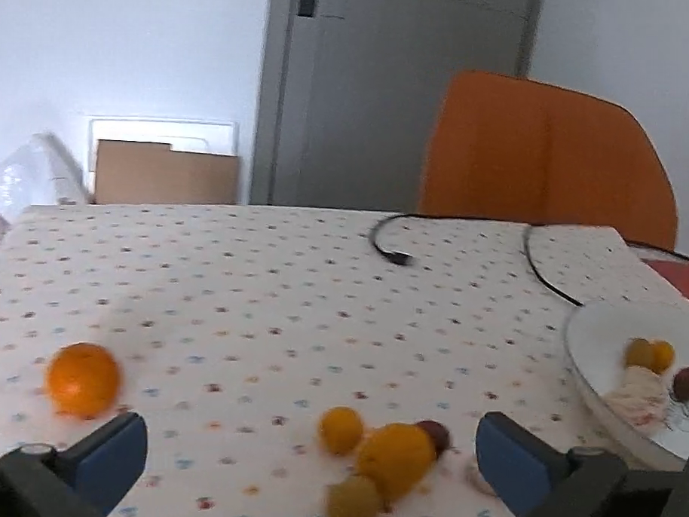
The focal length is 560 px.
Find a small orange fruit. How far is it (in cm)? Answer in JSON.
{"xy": [340, 429], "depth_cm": 28.9}
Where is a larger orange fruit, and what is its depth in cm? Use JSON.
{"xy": [396, 460], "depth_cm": 25.7}
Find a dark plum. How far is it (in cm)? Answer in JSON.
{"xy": [434, 433], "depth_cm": 29.1}
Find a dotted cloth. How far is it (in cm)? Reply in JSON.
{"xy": [246, 296], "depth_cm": 42.3}
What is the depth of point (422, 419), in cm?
29.9
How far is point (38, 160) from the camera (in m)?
1.430
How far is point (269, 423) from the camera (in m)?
0.310
